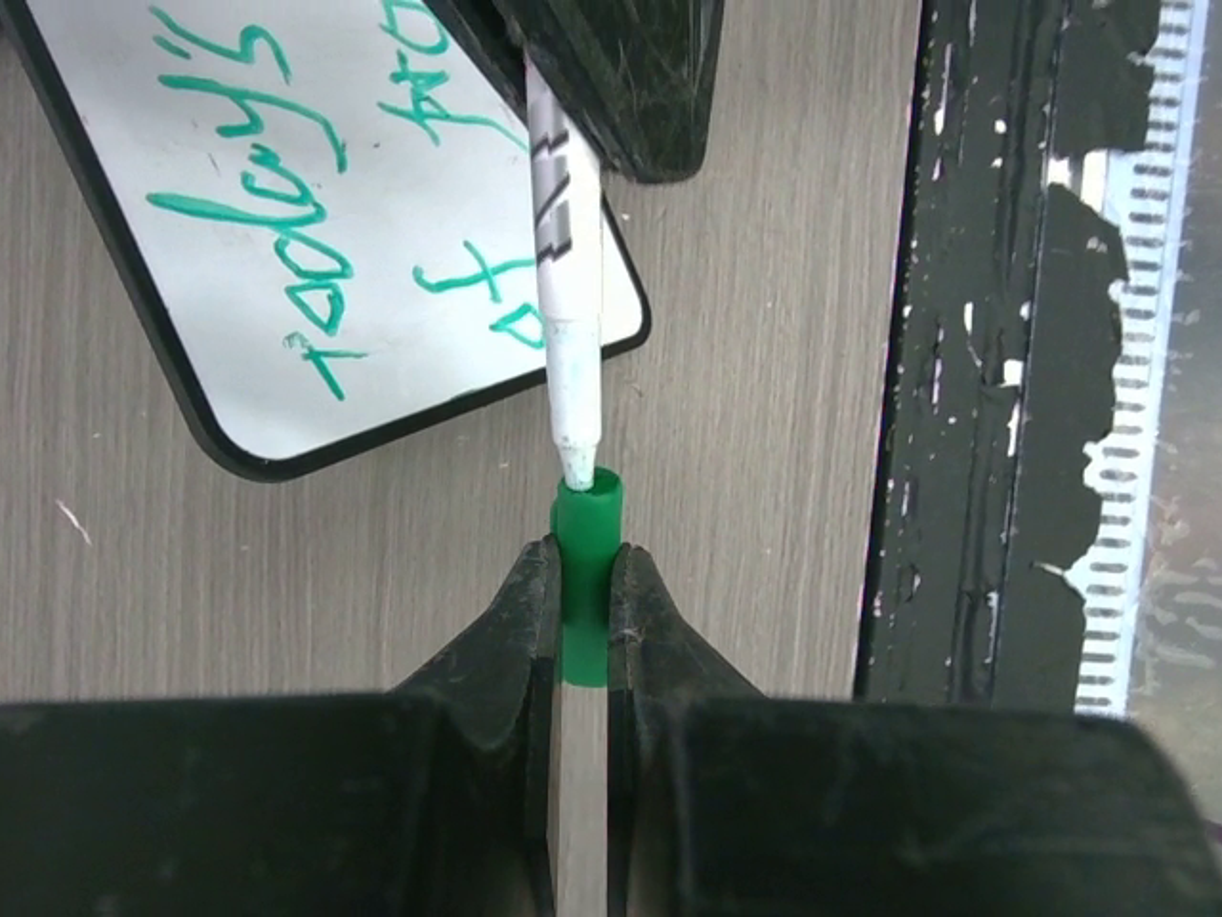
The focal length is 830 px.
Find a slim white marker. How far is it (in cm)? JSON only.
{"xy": [564, 163], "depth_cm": 11.2}
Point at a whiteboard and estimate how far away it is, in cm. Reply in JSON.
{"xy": [294, 142], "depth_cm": 24.5}
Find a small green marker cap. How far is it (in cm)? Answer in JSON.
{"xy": [587, 511], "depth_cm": 13.5}
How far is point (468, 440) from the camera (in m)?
0.385
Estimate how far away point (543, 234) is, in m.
0.118
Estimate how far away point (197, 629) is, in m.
0.387
